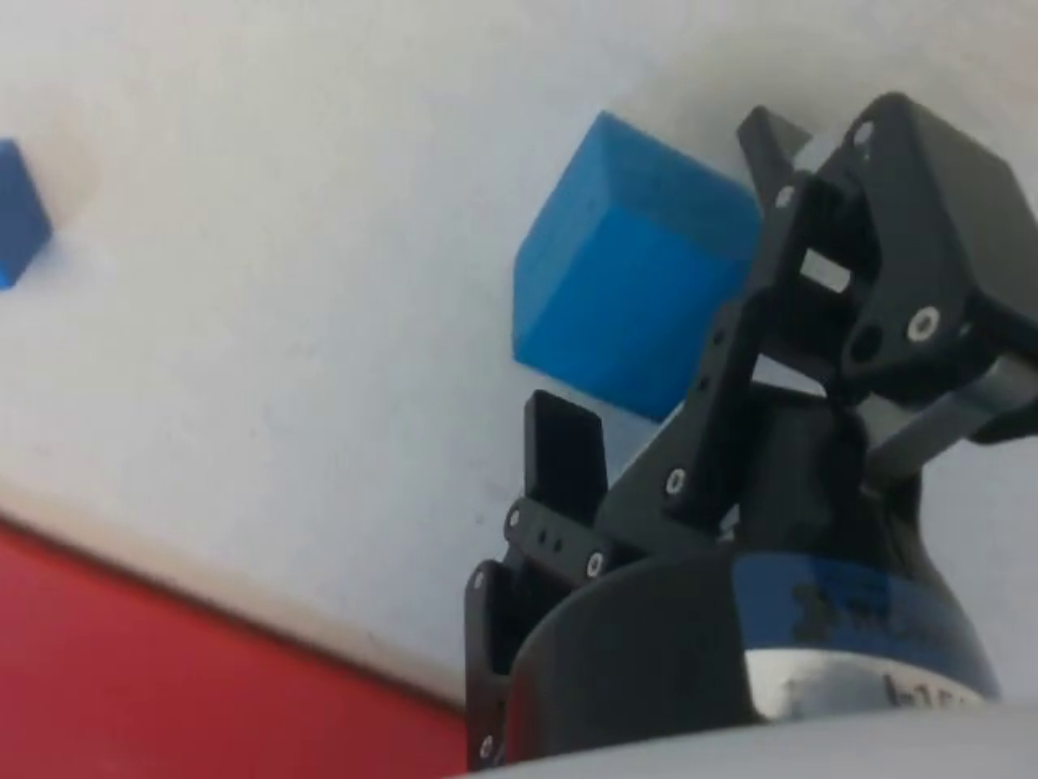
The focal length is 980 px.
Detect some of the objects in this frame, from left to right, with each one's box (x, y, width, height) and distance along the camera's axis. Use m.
blue cube: [0, 140, 52, 149]; 0.268 m
blue cube: [513, 114, 248, 306]; 0.226 m

